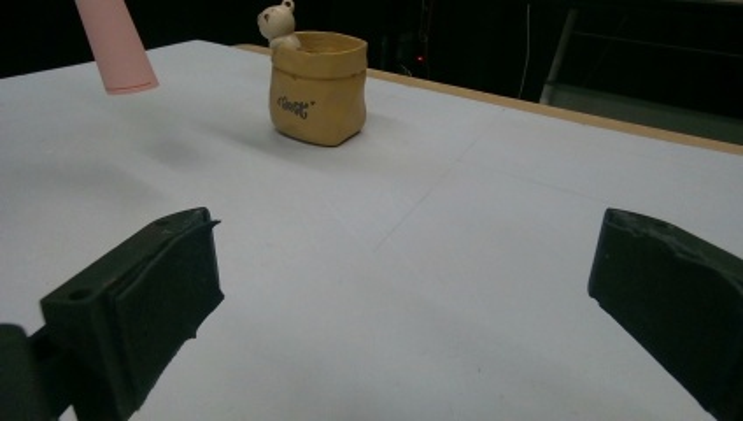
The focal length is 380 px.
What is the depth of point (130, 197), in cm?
25.4
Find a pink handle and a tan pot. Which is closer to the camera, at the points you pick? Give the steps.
Pink handle: at (125, 67), depth ≈ 23.8 cm
Tan pot: at (318, 74), depth ≈ 28.8 cm
Comparison: 23.8 < 28.8
Closer: pink handle
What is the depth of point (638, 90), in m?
1.40
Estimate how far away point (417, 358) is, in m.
0.16
